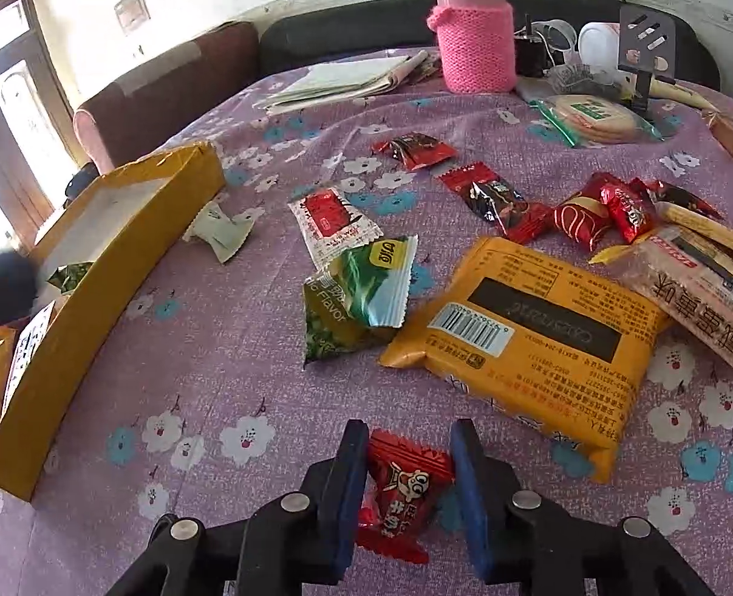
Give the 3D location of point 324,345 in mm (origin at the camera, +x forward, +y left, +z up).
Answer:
(152, 17, -19)

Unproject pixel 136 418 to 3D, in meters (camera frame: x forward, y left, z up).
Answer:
(0.160, 0.121, -0.058)

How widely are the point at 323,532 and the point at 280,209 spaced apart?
0.220 metres

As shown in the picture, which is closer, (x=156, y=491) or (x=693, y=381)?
(x=693, y=381)

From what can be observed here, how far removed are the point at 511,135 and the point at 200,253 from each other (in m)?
0.241

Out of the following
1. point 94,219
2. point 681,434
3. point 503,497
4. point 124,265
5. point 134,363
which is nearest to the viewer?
point 503,497

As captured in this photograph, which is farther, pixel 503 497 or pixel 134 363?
pixel 134 363

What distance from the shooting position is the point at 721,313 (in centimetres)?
9.0

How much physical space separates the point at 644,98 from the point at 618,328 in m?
0.324

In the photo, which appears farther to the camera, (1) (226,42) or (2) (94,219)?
(1) (226,42)

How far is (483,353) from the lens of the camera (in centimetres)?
12.2

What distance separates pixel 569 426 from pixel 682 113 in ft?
1.338

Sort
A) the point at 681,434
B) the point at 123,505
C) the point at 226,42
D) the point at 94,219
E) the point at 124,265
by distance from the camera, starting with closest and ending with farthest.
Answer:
the point at 681,434 → the point at 123,505 → the point at 124,265 → the point at 94,219 → the point at 226,42

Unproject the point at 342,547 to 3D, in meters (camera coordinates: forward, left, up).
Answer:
(0.064, 0.006, -0.050)

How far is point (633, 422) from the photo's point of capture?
0.104 metres

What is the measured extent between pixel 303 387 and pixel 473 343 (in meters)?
0.072

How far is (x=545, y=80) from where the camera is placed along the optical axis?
0.328 m

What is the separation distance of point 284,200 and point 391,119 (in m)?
0.130

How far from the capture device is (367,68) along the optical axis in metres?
0.475

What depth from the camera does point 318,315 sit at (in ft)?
0.489

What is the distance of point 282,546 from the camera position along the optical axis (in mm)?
58

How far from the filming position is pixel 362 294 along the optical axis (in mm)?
134

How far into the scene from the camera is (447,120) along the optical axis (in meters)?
0.282
